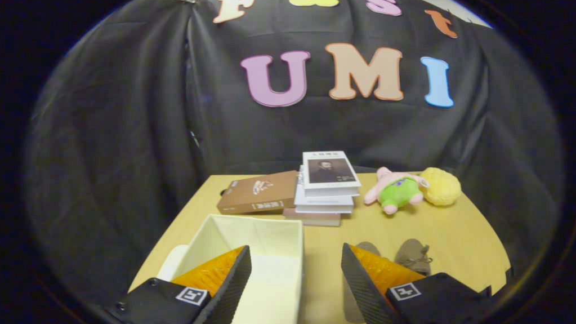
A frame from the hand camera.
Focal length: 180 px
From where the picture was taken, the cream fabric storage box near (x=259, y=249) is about 386 mm away.
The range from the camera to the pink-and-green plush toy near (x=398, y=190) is 487 mm.
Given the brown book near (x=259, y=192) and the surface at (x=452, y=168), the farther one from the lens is the surface at (x=452, y=168).
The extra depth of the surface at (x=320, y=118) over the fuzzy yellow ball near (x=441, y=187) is 377 mm.
